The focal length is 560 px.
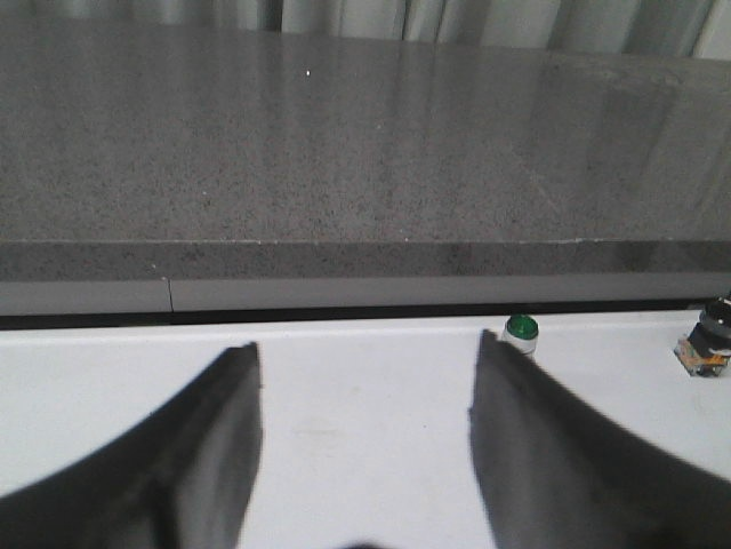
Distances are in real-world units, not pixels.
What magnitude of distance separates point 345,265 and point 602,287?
10.40 inches

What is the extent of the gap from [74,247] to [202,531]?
42.3cm

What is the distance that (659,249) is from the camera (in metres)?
0.530

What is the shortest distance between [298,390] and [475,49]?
75.5cm

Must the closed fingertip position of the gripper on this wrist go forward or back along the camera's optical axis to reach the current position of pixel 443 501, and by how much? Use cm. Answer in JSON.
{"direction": "forward", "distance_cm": 28.7}

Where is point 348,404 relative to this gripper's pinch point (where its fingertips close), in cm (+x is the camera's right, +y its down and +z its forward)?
(-1.4, 9.2, 34.5)

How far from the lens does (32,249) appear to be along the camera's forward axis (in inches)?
17.29

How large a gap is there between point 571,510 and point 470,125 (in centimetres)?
68.7

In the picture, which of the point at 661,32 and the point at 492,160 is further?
the point at 661,32

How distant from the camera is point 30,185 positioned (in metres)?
0.499

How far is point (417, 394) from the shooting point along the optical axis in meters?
0.477

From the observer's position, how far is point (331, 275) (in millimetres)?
500

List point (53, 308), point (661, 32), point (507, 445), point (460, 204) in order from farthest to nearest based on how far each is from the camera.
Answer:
point (661, 32) → point (460, 204) → point (53, 308) → point (507, 445)

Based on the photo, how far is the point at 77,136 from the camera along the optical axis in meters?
0.580

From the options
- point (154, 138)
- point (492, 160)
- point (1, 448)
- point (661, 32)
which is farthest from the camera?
point (661, 32)

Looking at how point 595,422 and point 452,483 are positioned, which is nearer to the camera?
point 595,422

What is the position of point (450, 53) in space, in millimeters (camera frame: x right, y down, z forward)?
(145, -340, 972)

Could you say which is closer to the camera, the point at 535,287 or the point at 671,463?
the point at 671,463

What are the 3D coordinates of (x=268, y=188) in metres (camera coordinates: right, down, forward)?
(-0.093, -0.061, 0.540)

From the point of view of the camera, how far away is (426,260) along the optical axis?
0.506 m

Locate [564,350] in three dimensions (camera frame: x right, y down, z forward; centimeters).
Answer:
(18.8, 9.4, 53.5)

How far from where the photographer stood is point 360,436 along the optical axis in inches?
17.23

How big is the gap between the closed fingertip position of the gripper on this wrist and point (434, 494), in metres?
0.326

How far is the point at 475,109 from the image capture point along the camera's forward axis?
0.766 meters

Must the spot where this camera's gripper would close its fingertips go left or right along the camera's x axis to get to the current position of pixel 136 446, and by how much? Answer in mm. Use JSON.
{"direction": "left", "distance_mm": 29}

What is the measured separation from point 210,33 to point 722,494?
3.195 ft

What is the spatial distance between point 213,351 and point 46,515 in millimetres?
451
